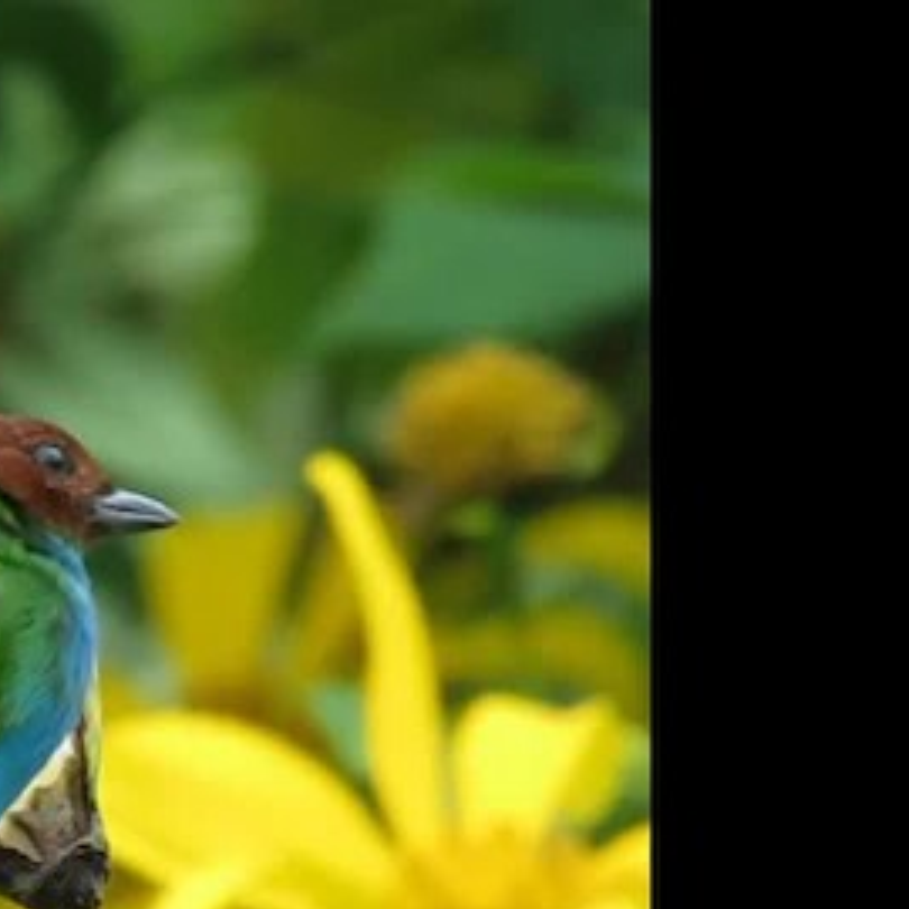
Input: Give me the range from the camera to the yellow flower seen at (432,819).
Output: approx. 32.1 inches
